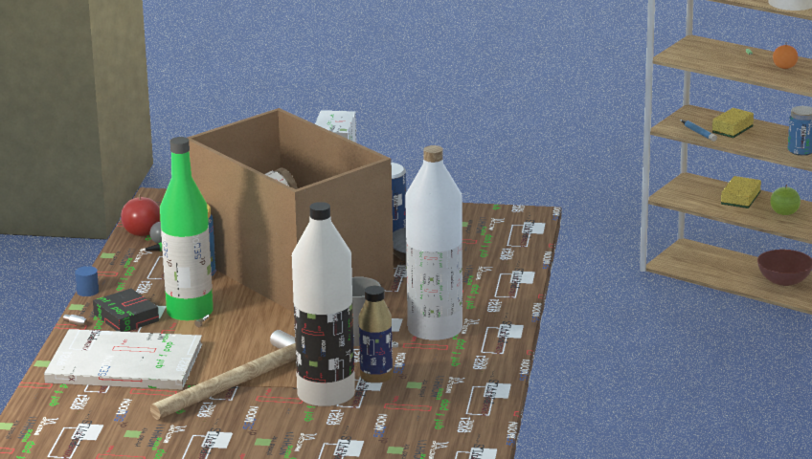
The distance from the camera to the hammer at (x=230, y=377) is 3.5 meters.
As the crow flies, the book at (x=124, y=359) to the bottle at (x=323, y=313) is 0.4 meters.
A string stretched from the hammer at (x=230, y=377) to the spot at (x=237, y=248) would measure 0.4 meters.
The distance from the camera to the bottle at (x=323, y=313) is 3.4 meters.
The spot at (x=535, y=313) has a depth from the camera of 3.7 meters.
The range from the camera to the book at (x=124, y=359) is 3.5 meters.
